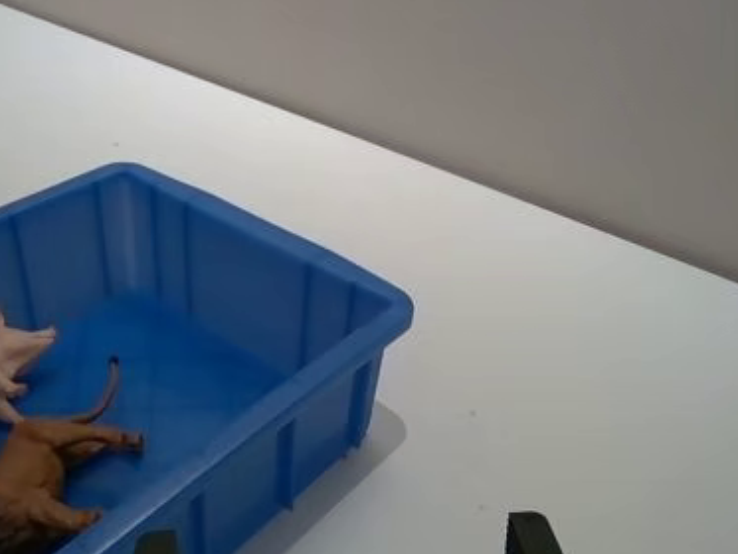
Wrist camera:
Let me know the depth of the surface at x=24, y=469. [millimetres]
269 mm
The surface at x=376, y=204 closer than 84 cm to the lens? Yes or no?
Yes
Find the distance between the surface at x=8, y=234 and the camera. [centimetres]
33.8 cm
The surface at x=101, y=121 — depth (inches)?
23.1 in
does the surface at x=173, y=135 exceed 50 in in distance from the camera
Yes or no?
No
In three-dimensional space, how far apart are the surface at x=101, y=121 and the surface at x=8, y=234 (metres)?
0.270 m
